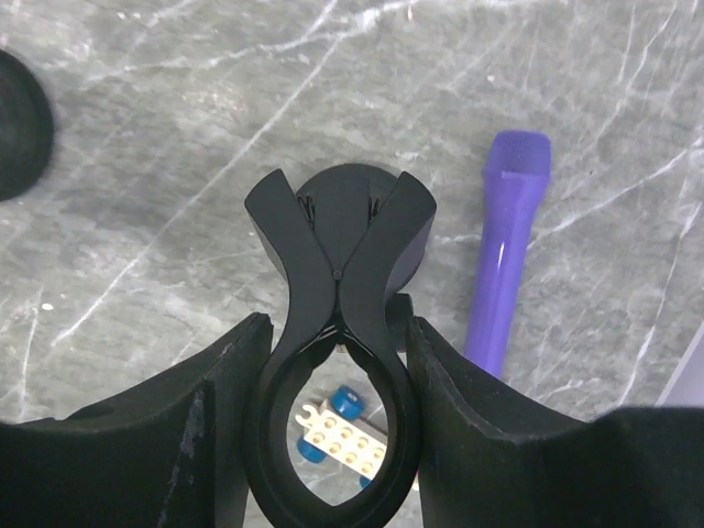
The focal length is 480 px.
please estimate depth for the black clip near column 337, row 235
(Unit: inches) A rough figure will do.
5 in.
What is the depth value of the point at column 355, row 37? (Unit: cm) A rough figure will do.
35 cm.
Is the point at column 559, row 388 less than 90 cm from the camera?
Yep.
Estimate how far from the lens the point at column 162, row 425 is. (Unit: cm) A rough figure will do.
7 cm.
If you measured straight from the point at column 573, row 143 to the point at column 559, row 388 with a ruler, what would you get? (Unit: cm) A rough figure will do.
21 cm.
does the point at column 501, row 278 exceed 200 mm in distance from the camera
Yep.
